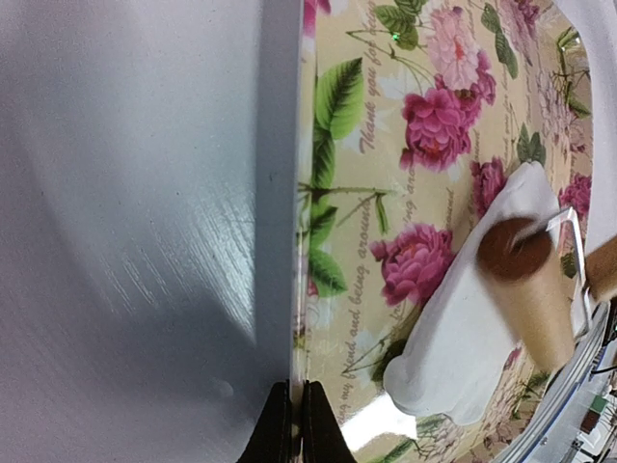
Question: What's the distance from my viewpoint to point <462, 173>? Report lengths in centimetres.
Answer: 11.0 centimetres

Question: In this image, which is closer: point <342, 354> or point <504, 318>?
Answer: point <342, 354>

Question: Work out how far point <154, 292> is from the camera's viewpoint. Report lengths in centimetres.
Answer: 7.5 centimetres

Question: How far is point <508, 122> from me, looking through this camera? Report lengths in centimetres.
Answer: 12.1 centimetres

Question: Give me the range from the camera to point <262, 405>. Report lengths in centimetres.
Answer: 9.2 centimetres

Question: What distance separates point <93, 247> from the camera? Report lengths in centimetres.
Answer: 6.7 centimetres

